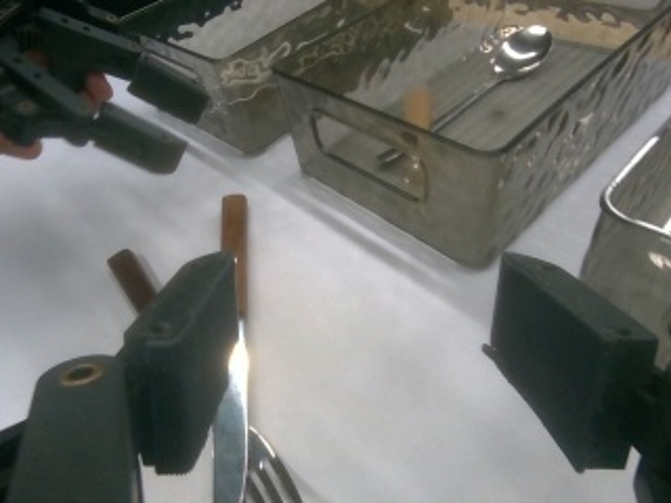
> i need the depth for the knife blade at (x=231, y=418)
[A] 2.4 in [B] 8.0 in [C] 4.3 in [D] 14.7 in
B
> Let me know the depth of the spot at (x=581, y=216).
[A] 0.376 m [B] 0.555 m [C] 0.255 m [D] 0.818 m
C
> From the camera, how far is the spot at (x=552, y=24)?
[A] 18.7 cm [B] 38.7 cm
B
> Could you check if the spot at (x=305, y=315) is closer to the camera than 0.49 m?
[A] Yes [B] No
A
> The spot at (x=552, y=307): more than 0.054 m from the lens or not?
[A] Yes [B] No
A
